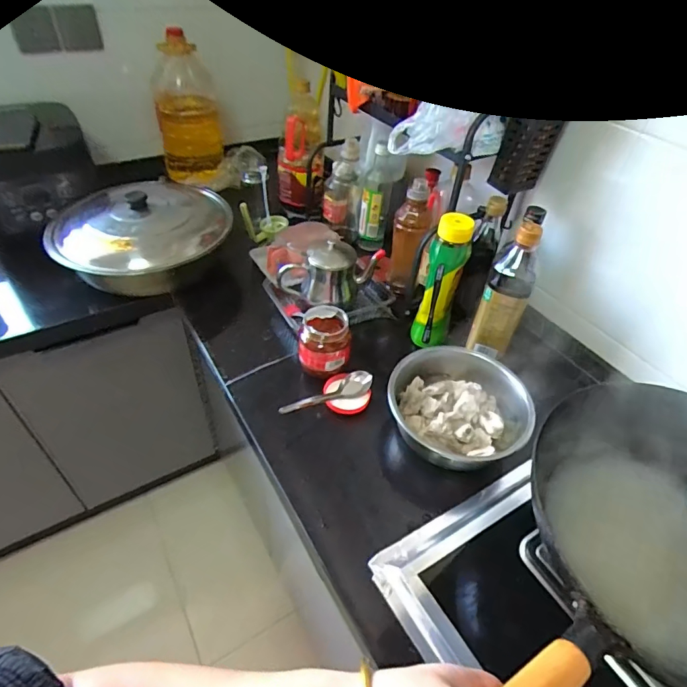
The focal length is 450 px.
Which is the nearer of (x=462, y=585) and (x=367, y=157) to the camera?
(x=462, y=585)

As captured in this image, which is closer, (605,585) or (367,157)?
(605,585)

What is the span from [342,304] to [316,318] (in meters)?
0.146

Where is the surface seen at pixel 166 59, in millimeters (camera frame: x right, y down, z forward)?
(-408, -653, 1038)

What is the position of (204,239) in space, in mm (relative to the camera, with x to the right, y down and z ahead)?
(-285, -212, 921)

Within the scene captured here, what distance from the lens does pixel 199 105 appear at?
116.7 cm

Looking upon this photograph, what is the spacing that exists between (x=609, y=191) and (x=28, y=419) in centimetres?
131.3

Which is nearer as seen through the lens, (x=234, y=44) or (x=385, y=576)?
(x=385, y=576)

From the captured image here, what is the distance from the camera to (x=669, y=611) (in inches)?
17.51

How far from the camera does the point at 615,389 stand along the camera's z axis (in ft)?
1.628

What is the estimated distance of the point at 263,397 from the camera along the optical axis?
0.779 metres

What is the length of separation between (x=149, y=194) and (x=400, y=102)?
1.608 feet

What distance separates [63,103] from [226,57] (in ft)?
2.207

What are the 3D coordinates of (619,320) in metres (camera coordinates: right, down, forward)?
(0.467, -0.039, 0.764)

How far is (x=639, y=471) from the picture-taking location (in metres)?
0.482

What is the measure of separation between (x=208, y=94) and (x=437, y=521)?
1188mm

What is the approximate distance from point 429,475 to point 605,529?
0.277m

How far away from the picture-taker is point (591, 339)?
0.788 metres

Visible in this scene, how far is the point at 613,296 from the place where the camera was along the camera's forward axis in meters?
0.756

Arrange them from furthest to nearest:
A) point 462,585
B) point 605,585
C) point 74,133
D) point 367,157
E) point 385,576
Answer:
point 74,133 > point 367,157 > point 462,585 > point 385,576 > point 605,585

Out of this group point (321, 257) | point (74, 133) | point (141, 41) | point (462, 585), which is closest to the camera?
point (462, 585)

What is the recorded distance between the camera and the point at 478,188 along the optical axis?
82.9 centimetres

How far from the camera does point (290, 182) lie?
3.667 feet
